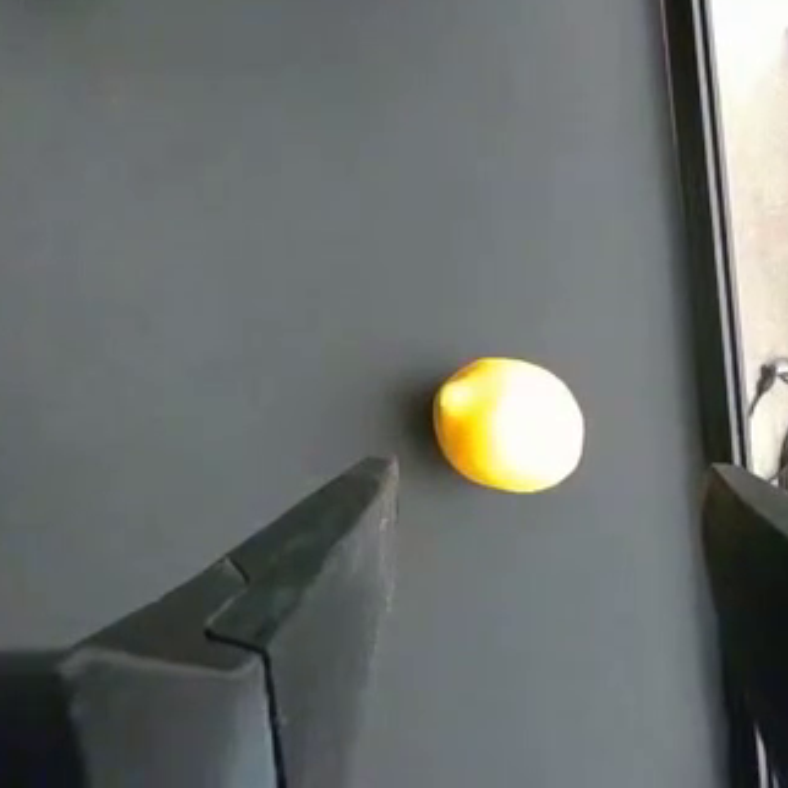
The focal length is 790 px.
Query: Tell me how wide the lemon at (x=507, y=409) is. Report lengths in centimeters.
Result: 6.3
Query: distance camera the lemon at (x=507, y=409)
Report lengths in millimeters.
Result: 305
